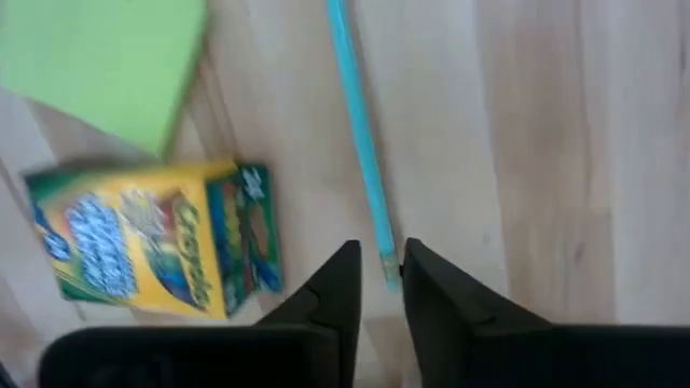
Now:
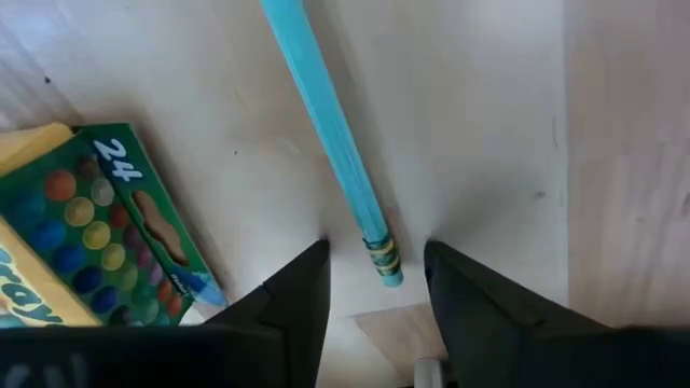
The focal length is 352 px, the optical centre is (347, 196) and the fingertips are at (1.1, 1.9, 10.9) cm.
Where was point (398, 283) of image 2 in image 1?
[396, 293]
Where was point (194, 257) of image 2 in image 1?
[273, 253]
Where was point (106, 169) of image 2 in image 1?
[246, 190]
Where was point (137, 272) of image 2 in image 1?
[241, 254]
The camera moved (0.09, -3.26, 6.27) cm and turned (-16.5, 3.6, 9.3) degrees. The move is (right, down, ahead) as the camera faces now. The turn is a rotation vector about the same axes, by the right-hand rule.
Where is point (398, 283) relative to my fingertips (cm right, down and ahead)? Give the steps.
Match in image 1: (396, 293)
Lens distortion: small
Without the rotation = (396, 293) rotated by (16.5, -3.6, -9.3) degrees = (379, 182)
Shift in y = 182 - 283 = -101 px
Pixels from centre = 182 - 196 = -14 px
Depth = (focal length * move down - pixels from centre * move ahead) / shift = (352 * (-3.26) - (-14) * 6.27) / (-101) = (-1147.52 - (-87.78)) / (-101) = -1059.74 / (-101) = 10.5 cm
Right of the camera = (x - centre x) * depth / focal length = (398 - 347) * 10.5 / 352 = 1.5 cm
Down from the camera = (y - centre y) * depth / focal length = (283 - 196) * 10.5 / 352 = 2.6 cm
From the fingertips = (right, down, depth) - fingertips = (1.5, 2.6, 10.5) - (1.1, 1.9, 10.9) = (0.4, 0.7, -0.4) cm
Between the fingers? yes
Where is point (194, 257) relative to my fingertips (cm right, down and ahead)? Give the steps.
Match in image 1: (273, 253)
Lens distortion: small
Without the rotation = (273, 253) rotated by (16.5, -3.6, -9.3) degrees = (252, 165)
Shift in y = 165 - 257 = -92 px
Pixels from centre = 165 - 196 = -31 px
Depth = (focal length * move down - pixels from centre * move ahead) / shift = (352 * (-3.26) - (-31) * 6.27) / (-92) = (-1147.52 - (-194.37)) / (-92) = -953.15 / (-92) = 10.4 cm
Right of the camera = (x - centre x) * depth / focal length = (194 - 347) * 10.4 / 352 = -4.5 cm
Down from the camera = (y - centre y) * depth / focal length = (257 - 196) * 10.4 / 352 = 1.8 cm
From the fingertips = (right, down, depth) - fingertips = (-4.5, 1.8, 10.4) - (1.1, 1.9, 10.9) = (-5.6, -0.1, -0.5) cm
Between the fingers? no
